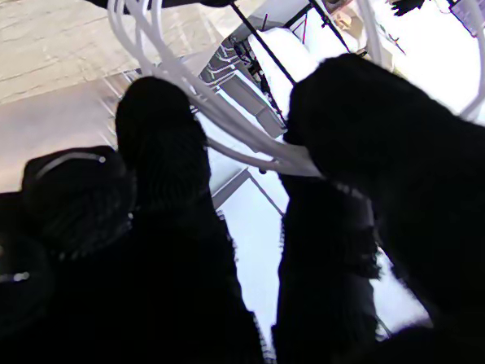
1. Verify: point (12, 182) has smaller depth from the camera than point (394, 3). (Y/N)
Y
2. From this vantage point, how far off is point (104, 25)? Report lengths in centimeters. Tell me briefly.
Looks like 53.2 cm.
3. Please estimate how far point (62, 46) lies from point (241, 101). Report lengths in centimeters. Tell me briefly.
I get 73.3 cm.
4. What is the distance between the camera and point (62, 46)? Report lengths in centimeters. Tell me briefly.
50.4 cm or so.
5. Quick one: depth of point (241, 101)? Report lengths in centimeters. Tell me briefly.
Close to 120.4 cm.
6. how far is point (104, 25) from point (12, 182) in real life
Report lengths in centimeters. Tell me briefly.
It comes to 24.0 cm.
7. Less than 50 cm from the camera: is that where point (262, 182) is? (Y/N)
N
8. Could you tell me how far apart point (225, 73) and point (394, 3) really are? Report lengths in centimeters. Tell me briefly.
That's roughly 168.4 cm.
